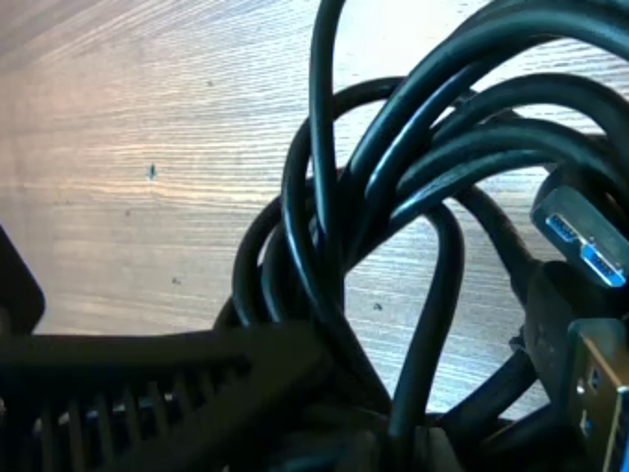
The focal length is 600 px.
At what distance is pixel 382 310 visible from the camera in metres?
0.271

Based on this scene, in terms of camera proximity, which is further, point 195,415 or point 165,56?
point 165,56

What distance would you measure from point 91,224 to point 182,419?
372mm

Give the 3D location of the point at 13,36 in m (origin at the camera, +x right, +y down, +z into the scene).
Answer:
(-0.232, -0.157, 0.508)

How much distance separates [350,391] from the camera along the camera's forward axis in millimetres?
126

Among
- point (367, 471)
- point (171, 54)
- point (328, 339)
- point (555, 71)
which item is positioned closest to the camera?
point (367, 471)

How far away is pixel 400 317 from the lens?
0.264m

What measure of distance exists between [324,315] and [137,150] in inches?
11.71

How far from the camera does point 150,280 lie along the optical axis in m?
0.410

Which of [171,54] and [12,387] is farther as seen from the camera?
[171,54]

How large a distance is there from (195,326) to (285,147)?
0.139 m

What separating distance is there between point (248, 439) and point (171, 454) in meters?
0.014

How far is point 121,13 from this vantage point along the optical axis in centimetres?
39.4

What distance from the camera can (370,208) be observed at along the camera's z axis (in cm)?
13.6

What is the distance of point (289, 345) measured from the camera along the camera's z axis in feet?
0.412

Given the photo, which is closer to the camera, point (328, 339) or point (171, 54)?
point (328, 339)

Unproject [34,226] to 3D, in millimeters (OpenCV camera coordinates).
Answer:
(-226, -7, 530)

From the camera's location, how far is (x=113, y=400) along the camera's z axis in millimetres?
122

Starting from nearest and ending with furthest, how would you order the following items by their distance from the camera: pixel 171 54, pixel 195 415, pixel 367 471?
pixel 367 471
pixel 195 415
pixel 171 54

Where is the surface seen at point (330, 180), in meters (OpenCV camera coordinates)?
(0.004, -0.012, 0.135)

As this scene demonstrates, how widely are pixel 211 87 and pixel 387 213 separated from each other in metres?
0.227

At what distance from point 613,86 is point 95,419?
6.94 inches

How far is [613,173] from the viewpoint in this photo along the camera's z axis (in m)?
0.092
